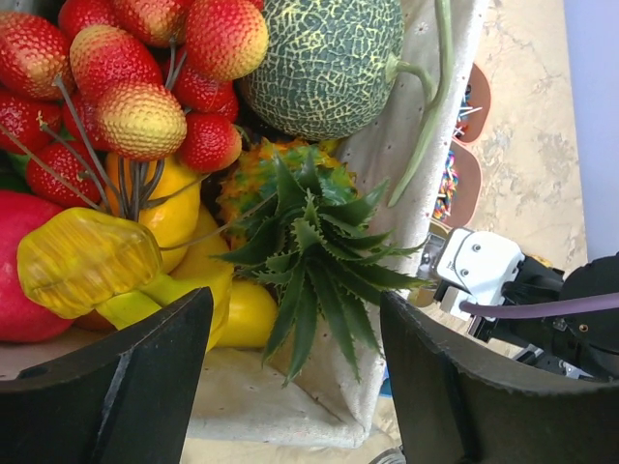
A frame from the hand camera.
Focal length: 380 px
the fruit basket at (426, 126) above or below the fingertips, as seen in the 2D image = Above.
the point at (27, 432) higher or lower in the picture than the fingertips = Lower.
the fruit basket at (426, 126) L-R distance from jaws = 3 in right.
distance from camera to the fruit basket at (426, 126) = 8 in.
